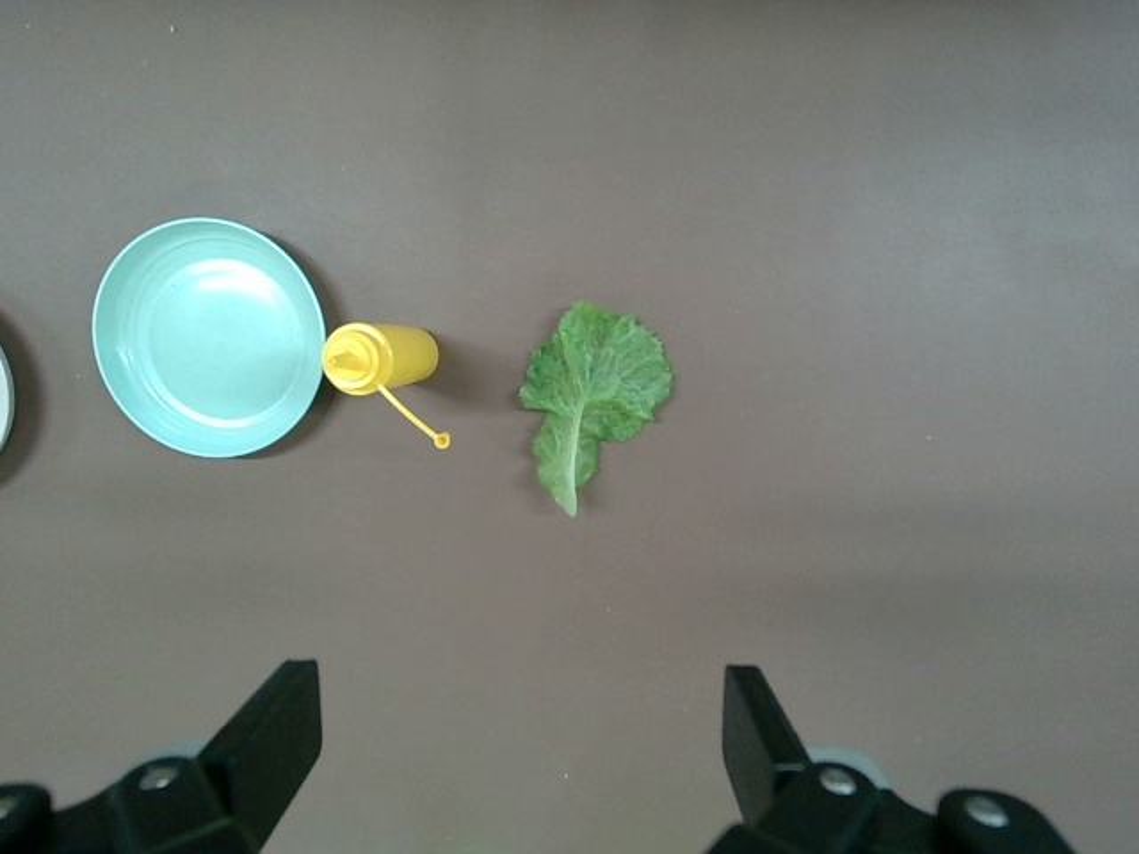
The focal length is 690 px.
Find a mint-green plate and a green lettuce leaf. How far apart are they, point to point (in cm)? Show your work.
Mint-green plate: pixel (209, 337), depth ≈ 59.0 cm
Green lettuce leaf: pixel (593, 381), depth ≈ 57.3 cm
Offset across the image ≈ 33.3 cm
Depth offset = 59.0 - 57.3 = 1.7 cm
Straight-line distance = sqrt(offset across the image^2 + depth offset^2) = sqrt(33.3^2 + 1.7^2) = 33.3 cm
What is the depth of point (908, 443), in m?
0.59
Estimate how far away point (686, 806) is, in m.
0.65
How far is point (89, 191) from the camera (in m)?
0.58
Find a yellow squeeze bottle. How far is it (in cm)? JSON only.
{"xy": [381, 358], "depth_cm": 44.4}
